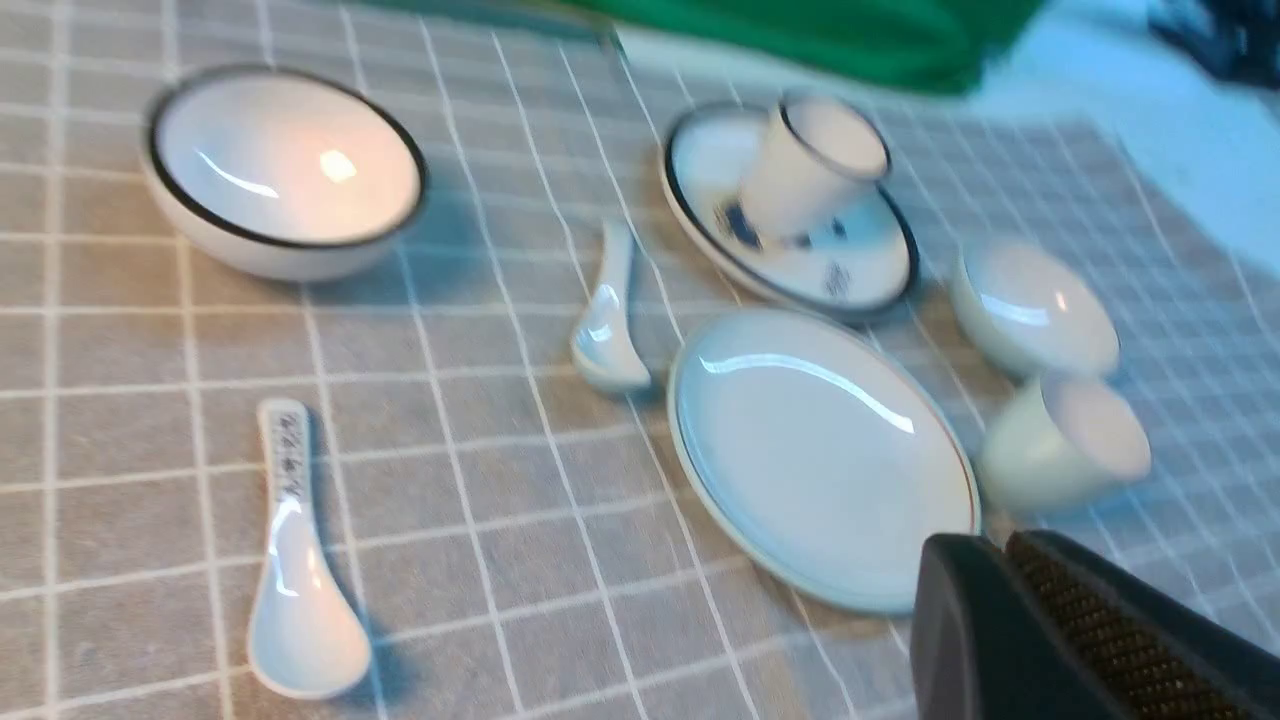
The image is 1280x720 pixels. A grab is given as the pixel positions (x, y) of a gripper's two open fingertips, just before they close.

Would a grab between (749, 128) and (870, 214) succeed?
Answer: Yes

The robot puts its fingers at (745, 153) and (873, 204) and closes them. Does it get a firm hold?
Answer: Yes

